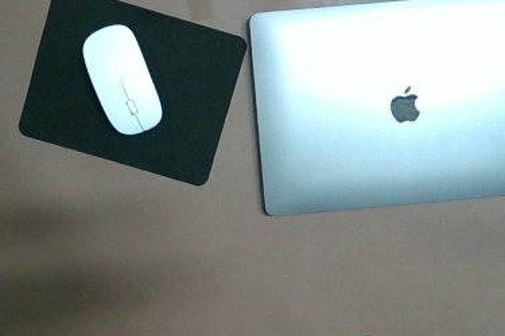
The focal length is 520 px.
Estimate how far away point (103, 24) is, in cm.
53.3
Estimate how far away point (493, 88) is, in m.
0.539
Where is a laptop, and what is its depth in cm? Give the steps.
Location: (396, 102)
Edge pixels: (395, 1), (412, 203)
Size in the image = √((412 - 395)² + (203 - 1)²) = 203 px
Physical size ≈ 21.1 cm
Depth = focal length × physical size / size in the image = 520 × 21.1 / 203 = 54.0 cm
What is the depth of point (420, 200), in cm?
55.0
